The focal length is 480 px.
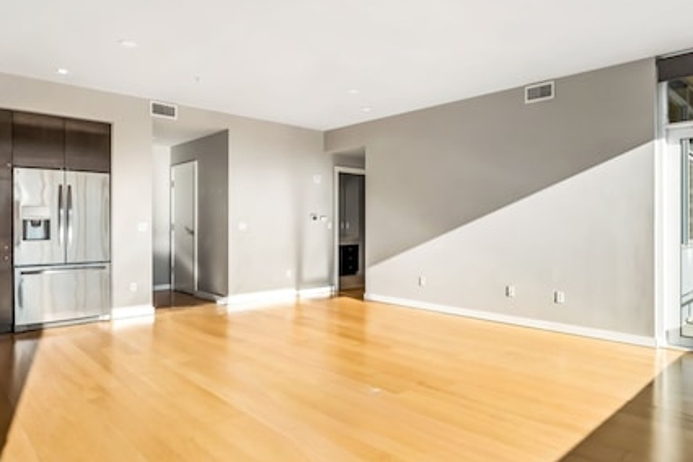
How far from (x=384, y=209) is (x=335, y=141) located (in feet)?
5.42

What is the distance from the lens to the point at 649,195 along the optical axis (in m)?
4.56

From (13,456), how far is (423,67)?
4.62 meters

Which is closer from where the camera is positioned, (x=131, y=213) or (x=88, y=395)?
(x=88, y=395)

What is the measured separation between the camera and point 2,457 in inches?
109

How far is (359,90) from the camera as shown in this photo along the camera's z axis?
6073 millimetres

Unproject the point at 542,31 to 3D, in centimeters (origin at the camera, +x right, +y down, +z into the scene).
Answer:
(171, -173, 403)

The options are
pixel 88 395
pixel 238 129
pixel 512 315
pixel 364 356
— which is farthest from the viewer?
pixel 238 129

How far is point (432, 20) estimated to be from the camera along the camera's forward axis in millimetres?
3911

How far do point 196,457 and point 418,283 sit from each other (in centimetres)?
470

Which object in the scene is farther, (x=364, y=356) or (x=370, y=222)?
(x=370, y=222)

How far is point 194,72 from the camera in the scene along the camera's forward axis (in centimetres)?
547

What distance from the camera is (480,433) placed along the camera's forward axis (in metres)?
2.84

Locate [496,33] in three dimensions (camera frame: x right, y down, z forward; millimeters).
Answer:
(1330, -1738, 4108)

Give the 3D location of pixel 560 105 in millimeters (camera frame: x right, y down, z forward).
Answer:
(2439, -1429, 5255)

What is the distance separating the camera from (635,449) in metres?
2.55

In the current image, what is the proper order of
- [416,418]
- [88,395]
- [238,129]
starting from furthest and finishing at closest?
[238,129] → [88,395] → [416,418]

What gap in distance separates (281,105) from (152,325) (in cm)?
333

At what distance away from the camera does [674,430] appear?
278cm

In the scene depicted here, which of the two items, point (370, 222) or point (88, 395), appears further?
point (370, 222)

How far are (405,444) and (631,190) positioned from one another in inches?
143

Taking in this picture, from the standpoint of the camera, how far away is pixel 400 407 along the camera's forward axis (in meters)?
3.29

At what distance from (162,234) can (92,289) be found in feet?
9.89
